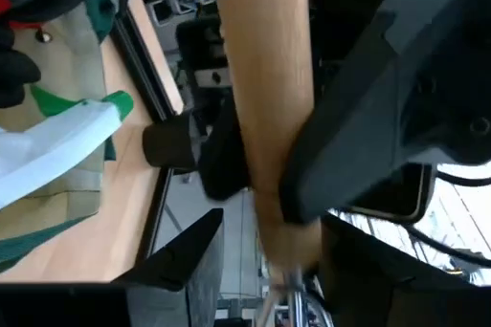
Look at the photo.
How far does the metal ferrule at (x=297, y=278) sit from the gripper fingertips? 3.1 cm
